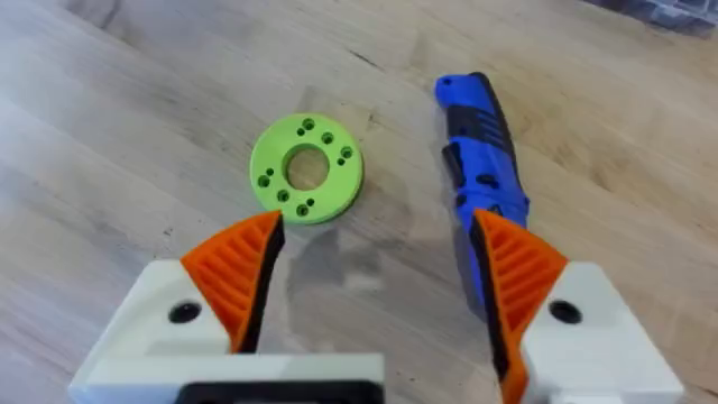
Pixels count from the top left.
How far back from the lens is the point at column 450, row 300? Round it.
33 centimetres or so.
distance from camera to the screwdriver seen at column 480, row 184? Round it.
Around 29 centimetres.
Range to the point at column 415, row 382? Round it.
It's roughly 32 centimetres from the lens.
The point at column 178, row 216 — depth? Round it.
Roughly 33 centimetres.
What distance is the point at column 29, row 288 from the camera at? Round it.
Close to 32 centimetres.
